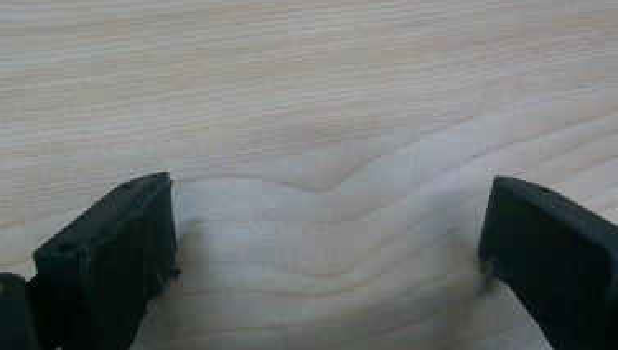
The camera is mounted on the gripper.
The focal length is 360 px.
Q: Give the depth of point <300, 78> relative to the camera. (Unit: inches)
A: 6 in
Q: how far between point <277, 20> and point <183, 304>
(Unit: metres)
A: 0.13 m
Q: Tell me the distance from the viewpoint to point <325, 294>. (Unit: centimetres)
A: 12 cm
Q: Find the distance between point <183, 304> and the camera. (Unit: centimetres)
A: 12 cm
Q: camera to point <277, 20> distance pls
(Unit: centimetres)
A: 17 cm
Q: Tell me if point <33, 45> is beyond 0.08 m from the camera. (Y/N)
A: Y
